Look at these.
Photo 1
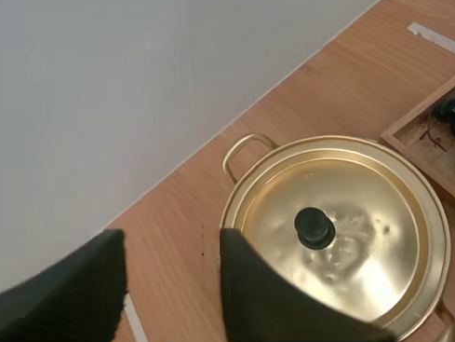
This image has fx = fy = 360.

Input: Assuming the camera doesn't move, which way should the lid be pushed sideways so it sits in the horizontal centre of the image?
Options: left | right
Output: left
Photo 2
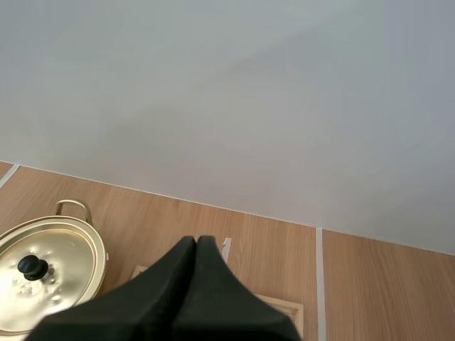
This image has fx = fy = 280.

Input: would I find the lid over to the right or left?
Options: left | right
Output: left
